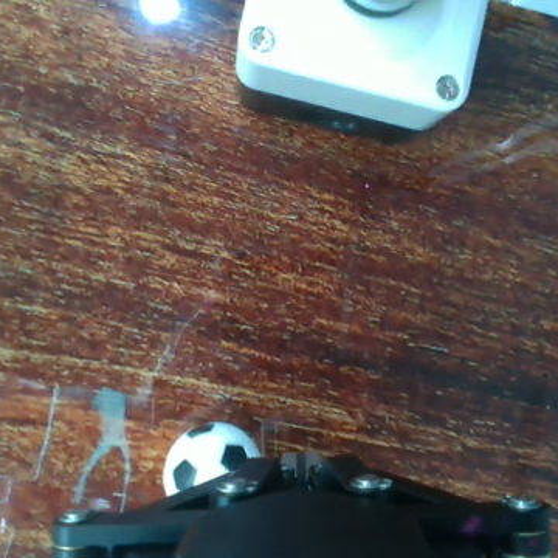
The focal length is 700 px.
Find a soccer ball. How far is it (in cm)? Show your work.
Position in the image: (211, 450)
Edges: (163, 469), (248, 435)
Span in pixels = sqrt((248 - 163)**2 + (469 - 435)**2) = 92 px
True span ~ 3.2 cm
Depth = focal length * true span / span in pixels = 700 * 3.2 / 92 = 24.3 cm
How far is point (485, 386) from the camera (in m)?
0.290
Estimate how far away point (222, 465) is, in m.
0.236
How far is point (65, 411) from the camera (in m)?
0.267
